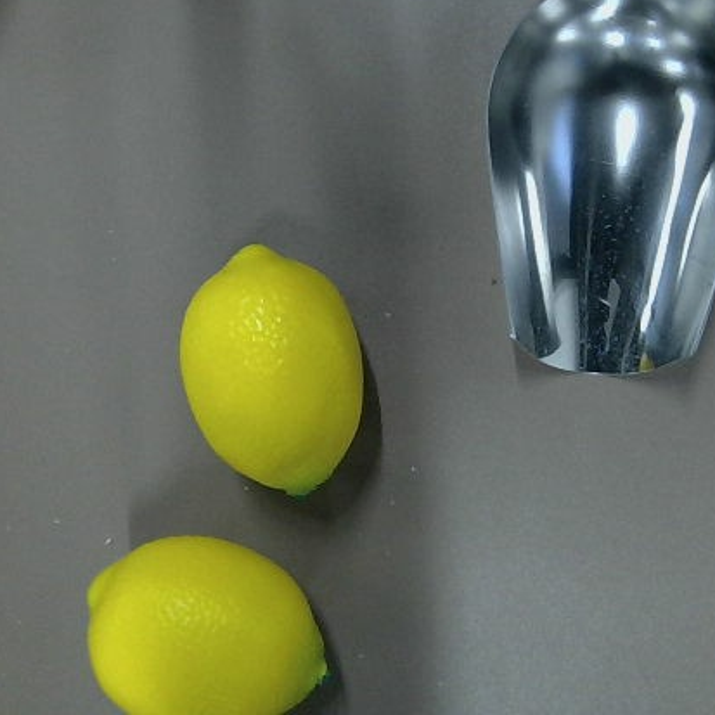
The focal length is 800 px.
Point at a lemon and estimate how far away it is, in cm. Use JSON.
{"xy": [269, 347], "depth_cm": 27.3}
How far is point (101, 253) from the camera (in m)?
0.35
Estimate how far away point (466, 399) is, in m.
0.33
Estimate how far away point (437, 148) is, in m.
0.33
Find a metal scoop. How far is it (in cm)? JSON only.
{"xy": [627, 87], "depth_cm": 28.2}
